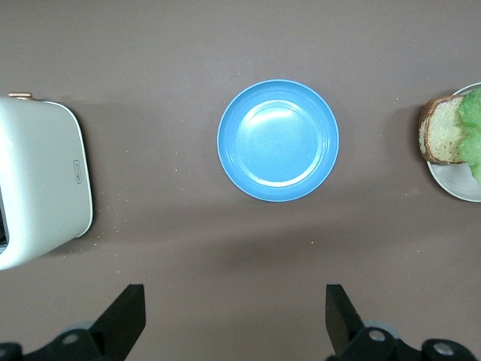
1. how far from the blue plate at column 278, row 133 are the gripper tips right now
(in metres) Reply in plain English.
My estimate: 0.375m.
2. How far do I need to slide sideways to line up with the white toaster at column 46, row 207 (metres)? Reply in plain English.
0.272m left.
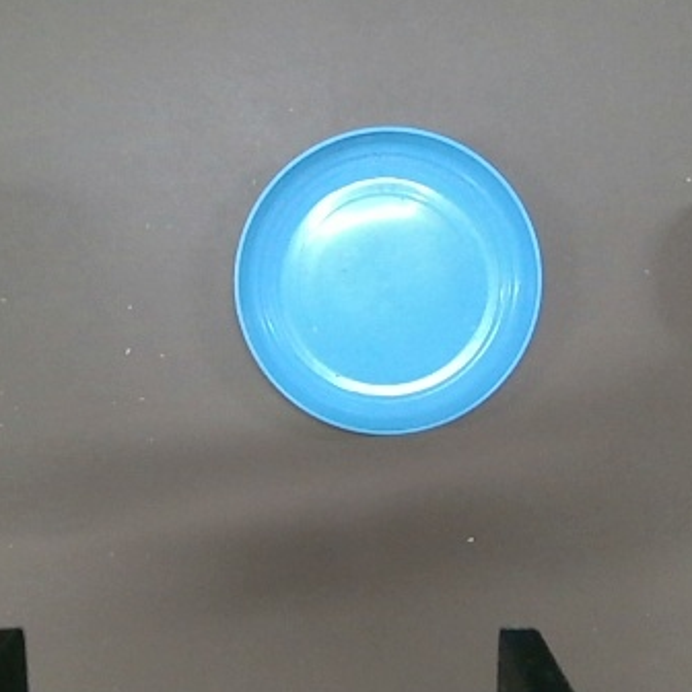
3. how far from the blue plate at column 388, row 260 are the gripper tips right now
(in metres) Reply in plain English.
My estimate: 0.387m.
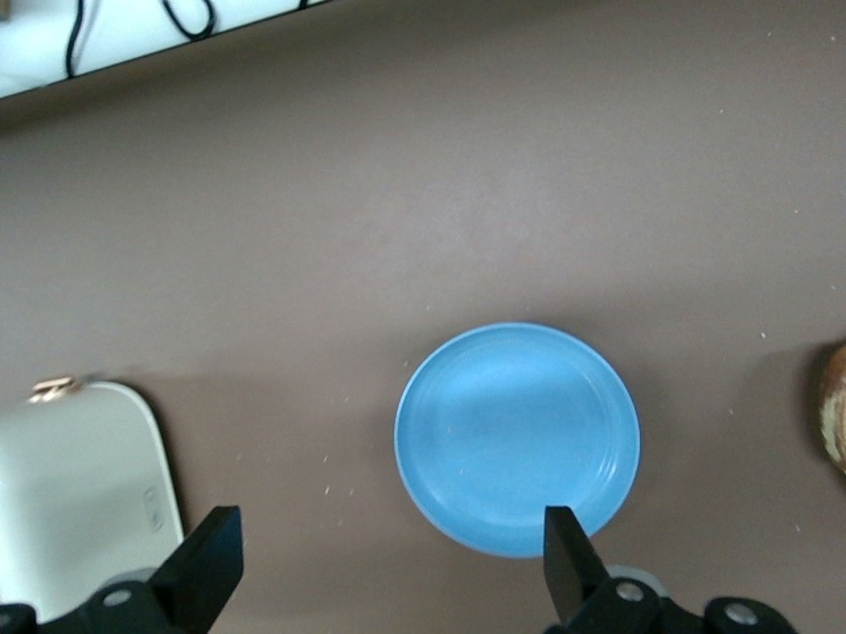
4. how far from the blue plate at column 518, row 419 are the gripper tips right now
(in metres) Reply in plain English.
My estimate: 0.282m.
